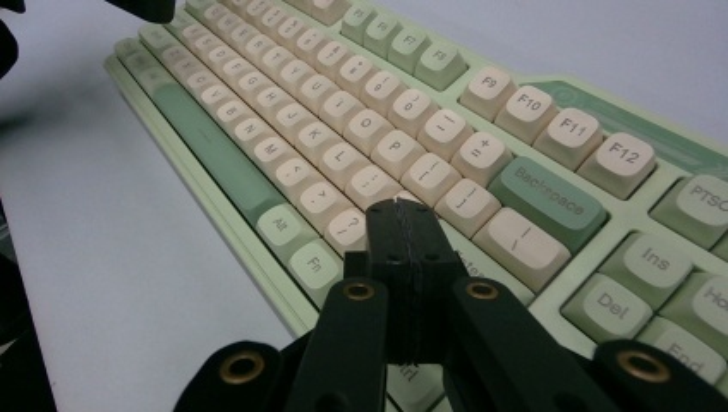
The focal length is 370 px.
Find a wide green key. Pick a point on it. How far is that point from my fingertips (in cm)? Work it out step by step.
Where the fingertips would meet: pixel (392, 227), depth: about 11.2 cm
Wide green key: pixel (529, 189), depth: about 13.0 cm
Forward = object depth - fingertip depth = 13.0 - 11.2 = 1.8 cm
Right of the fingertips: about 4.9 cm
Down from the fingertips: about -1.2 cm
Straight-line distance = sqrt(forward^2 + right^2 + down^2) = sqrt(1.8^2 + 4.9^2 + (-1.2)^2) = 5.4 cm
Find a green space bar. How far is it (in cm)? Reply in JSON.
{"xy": [253, 194], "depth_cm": 15.8}
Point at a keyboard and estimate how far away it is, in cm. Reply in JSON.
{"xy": [316, 109], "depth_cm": 18.0}
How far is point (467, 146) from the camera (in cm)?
14.4
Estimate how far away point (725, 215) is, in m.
0.110
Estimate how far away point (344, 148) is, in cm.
16.0
